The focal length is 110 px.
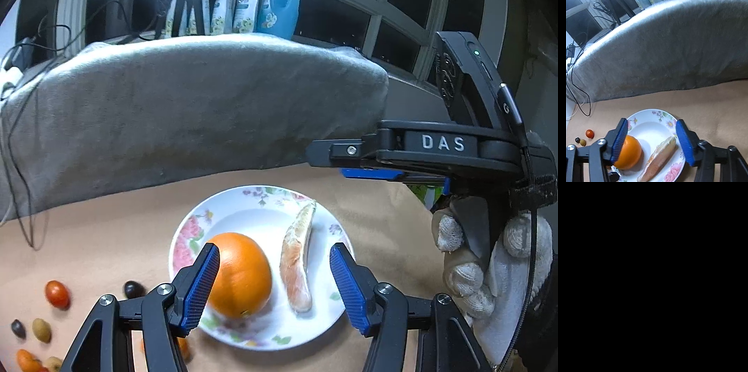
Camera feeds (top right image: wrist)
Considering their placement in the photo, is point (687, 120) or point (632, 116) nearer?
point (687, 120)

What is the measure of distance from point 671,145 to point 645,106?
144mm

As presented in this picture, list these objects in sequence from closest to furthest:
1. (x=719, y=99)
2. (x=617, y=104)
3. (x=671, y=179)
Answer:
(x=671, y=179)
(x=719, y=99)
(x=617, y=104)

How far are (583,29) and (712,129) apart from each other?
3.460ft

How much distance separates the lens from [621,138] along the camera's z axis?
0.090m

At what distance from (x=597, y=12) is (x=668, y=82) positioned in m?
1.011

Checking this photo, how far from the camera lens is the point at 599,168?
0.146 ft

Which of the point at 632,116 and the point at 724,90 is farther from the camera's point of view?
the point at 632,116

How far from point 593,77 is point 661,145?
0.884 feet

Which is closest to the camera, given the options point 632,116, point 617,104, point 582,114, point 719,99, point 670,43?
point 670,43

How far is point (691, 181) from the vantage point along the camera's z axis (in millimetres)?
127

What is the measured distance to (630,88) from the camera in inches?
12.08

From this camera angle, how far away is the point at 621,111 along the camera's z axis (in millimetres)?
318

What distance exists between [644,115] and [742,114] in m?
0.208

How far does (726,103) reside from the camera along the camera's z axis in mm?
186

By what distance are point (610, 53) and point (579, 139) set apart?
0.372 m

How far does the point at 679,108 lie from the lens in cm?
23.7

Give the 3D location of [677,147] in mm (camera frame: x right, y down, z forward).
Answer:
(36, 96, 166)

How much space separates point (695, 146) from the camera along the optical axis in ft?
0.231

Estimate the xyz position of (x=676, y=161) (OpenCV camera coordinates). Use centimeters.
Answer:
(3.4, 11.3, 14.6)

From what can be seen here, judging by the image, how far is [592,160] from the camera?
0.049 meters

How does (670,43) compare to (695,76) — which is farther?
(695,76)

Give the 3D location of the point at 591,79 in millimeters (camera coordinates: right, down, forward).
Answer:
(-207, -38, 299)
